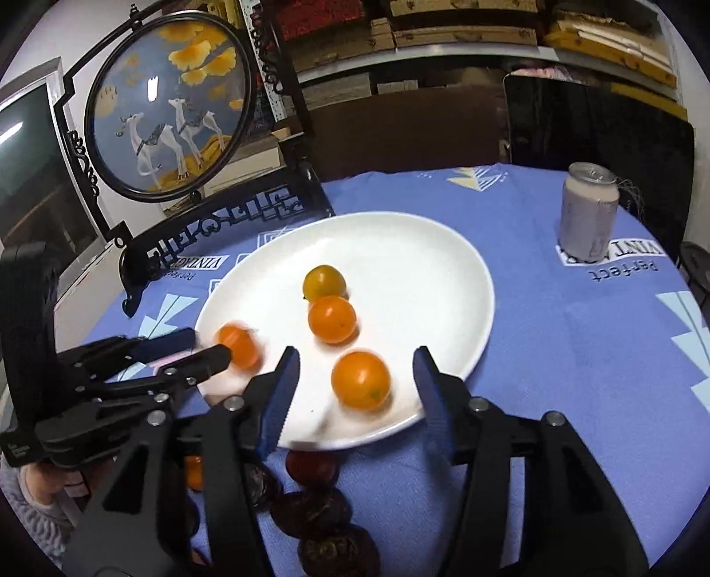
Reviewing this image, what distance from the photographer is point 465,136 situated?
821 millimetres

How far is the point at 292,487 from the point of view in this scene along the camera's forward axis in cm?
13.1

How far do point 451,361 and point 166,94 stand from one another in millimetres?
466

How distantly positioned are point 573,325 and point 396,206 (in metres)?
0.281

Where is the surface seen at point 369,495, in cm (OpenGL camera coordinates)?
(0.8, -12.2, -12.0)

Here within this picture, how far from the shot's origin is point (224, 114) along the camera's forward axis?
29.5 cm

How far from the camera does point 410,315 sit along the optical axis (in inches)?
8.50

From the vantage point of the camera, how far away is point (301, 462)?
0.405ft

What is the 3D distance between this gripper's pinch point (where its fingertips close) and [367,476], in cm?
7.9

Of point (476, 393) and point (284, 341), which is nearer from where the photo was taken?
point (476, 393)

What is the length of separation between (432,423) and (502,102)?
102.9 cm

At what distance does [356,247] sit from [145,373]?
290mm

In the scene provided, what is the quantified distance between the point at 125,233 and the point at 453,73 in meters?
1.107

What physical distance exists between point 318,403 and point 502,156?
101.1 cm

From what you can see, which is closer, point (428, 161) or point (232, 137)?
point (232, 137)

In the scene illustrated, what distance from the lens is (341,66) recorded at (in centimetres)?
79.8

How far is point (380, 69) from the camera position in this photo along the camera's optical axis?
2.656 feet

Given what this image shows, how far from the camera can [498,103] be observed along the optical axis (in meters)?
0.703

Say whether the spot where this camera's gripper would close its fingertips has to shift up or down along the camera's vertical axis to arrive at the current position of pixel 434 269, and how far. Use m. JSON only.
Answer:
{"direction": "up", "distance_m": 0.047}

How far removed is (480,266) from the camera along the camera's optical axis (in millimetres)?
196

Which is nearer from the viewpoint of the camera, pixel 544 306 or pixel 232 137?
pixel 544 306

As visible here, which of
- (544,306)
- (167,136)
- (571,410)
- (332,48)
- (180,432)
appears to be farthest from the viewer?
(332,48)

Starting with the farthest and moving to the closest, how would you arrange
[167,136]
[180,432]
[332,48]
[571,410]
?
[332,48] → [167,136] → [571,410] → [180,432]

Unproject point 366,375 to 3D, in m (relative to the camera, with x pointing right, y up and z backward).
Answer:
(0.006, -0.049, -0.138)

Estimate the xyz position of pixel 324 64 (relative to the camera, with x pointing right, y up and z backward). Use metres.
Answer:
(-0.118, 0.833, -0.798)

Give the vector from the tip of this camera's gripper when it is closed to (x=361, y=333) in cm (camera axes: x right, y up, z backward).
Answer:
(0.4, -0.5, -8.4)

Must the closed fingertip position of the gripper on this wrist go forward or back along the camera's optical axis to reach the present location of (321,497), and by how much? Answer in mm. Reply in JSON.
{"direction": "back", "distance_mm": 27}
